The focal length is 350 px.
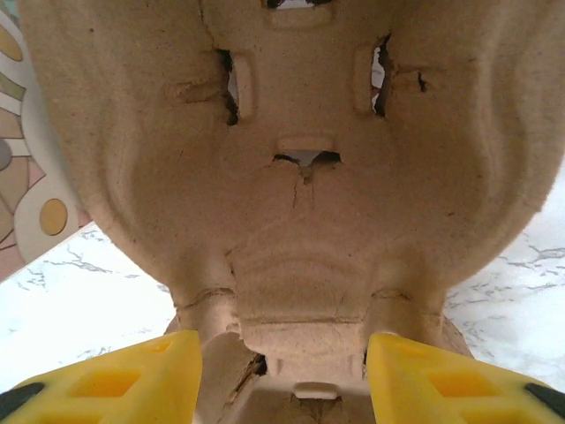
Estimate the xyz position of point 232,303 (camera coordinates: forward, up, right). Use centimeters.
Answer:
(9.4, -2.4, -1.3)

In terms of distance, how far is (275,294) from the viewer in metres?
0.085

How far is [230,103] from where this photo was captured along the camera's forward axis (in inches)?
4.37

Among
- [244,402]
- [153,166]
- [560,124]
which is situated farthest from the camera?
[244,402]

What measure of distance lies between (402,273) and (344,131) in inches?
1.85

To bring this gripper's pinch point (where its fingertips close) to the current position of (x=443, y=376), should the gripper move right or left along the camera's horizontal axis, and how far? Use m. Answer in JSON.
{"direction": "right", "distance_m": 0.032}

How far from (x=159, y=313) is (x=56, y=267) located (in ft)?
0.176

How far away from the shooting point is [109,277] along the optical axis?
164mm

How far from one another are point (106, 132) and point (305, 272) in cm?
5.6

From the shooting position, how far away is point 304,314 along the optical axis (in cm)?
8.6

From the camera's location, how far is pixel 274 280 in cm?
8.4

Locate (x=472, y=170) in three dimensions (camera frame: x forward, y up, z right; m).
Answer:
(0.073, 0.009, 0.040)

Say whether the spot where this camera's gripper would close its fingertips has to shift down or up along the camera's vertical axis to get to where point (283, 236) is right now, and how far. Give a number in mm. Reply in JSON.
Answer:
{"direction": "up", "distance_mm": 31}

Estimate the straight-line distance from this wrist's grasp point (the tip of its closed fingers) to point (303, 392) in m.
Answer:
0.070

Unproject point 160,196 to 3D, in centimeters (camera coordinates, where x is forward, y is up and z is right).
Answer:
(9.0, 0.5, -3.2)

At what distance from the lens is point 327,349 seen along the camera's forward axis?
9.2cm

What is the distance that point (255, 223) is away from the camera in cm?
9.3

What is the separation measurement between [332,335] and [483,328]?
0.100 metres

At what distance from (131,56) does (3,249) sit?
47 millimetres

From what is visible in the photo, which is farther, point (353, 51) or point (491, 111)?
point (353, 51)

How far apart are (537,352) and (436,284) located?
11.3 centimetres

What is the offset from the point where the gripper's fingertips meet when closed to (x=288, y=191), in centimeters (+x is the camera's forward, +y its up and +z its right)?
(0.7, 4.3, 0.1)

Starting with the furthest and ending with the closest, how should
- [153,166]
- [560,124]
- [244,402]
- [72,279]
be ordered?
[72,279] → [244,402] → [153,166] → [560,124]

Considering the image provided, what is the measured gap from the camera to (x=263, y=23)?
9.9 centimetres

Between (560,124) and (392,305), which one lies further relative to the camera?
(392,305)

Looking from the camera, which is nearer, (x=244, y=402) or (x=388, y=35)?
(x=388, y=35)

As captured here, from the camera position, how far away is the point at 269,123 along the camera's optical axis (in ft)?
0.364
